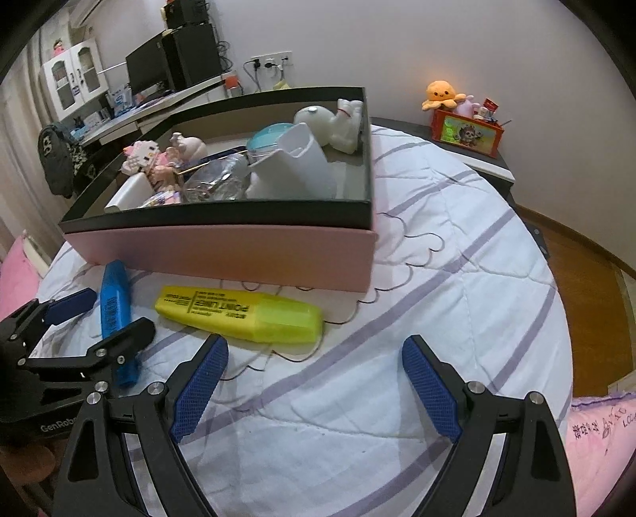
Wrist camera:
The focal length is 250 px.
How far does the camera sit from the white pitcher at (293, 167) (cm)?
Estimated at 12.5 cm.
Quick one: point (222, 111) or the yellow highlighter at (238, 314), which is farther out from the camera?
The more distant is point (222, 111).
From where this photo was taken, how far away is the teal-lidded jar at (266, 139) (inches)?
Somewhere near 6.9 in.
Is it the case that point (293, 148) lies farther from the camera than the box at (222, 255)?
yes
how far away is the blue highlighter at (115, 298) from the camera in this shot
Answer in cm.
Around 12.7 cm.
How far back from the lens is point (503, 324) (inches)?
That's 4.2 in.
